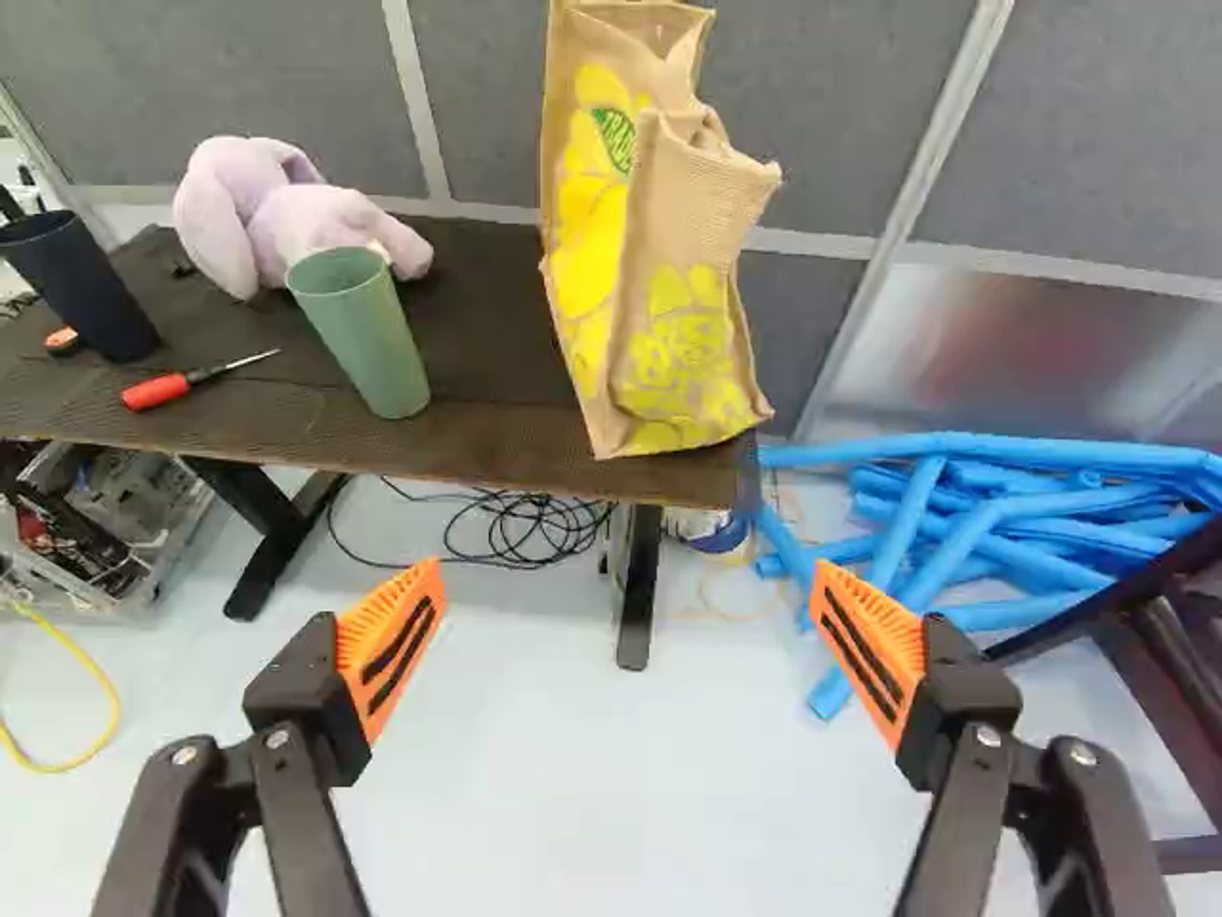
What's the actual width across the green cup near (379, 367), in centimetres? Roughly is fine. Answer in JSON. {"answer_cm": 8}
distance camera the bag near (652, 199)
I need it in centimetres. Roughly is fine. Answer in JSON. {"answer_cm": 31}
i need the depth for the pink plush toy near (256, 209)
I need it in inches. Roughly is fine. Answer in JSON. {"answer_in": 23}
